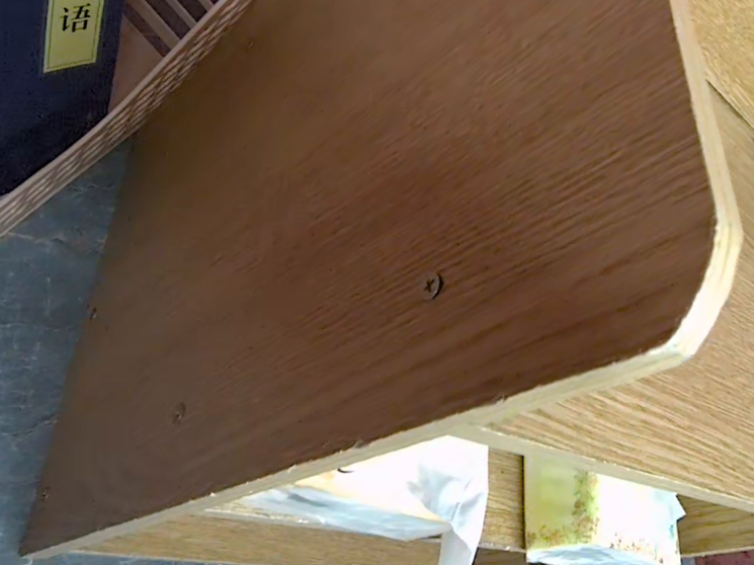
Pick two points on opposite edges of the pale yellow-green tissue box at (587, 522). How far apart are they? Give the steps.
Actual size ≈ 9.2 cm
Edge pixels: (524, 507), (677, 545)
Size in the image = sqrt((677 - 524)^2 + (545 - 507)^2) = 158 px
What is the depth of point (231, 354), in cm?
26.3
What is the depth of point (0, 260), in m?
0.400
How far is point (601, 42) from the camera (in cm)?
17.6
